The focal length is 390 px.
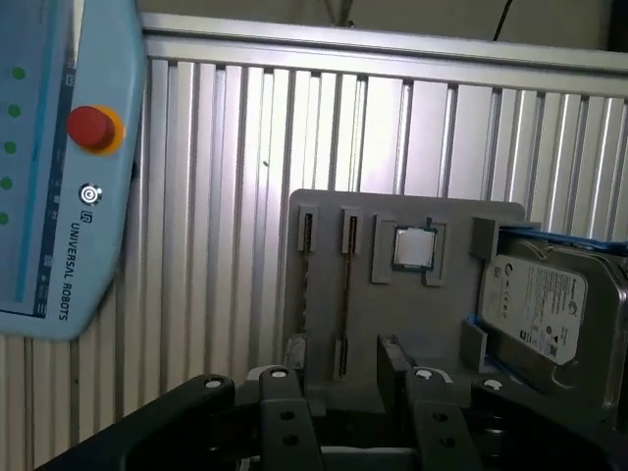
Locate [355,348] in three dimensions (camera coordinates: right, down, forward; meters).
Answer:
(0.036, 0.097, 0.344)

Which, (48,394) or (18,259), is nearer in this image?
(18,259)

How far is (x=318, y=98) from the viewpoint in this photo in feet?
1.074

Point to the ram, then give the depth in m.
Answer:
[344,287], 0.336 m

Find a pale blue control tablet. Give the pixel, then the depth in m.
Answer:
[59,166], 0.295 m

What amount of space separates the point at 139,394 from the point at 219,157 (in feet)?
0.739

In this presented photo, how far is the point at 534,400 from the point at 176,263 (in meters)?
0.297

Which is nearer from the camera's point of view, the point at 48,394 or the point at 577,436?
the point at 577,436

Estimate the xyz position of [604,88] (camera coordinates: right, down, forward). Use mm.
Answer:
(253, -132, 335)

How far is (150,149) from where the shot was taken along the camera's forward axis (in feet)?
1.068

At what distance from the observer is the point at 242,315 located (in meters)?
0.345

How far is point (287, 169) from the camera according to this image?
0.333 meters

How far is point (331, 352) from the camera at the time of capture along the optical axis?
343 millimetres

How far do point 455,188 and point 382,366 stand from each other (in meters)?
0.237

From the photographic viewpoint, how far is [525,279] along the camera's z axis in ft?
0.905

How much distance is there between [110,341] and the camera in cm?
34.2

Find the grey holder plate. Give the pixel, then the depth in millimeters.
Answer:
(392, 324), 343 millimeters

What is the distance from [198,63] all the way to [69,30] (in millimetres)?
93

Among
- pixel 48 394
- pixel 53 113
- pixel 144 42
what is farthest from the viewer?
pixel 48 394

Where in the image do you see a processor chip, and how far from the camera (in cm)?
(415, 247), 32.5 cm

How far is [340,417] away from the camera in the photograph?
0.326 meters
